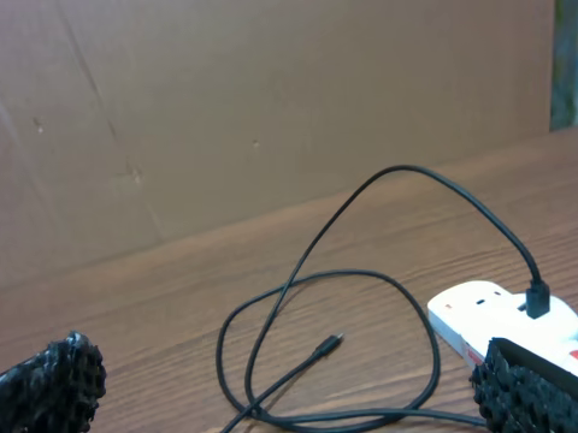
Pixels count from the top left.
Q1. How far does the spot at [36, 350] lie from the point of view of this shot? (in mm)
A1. 478 millimetres

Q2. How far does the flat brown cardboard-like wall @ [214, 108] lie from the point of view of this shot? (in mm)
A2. 572 millimetres

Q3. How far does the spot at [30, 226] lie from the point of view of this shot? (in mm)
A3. 615 millimetres

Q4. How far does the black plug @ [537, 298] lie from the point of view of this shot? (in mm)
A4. 255 millimetres

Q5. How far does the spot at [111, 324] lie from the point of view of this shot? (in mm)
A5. 484 millimetres

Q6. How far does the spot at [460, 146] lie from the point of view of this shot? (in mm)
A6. 628 millimetres

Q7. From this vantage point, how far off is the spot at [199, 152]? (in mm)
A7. 595 millimetres

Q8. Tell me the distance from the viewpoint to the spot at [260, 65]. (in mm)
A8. 554 millimetres

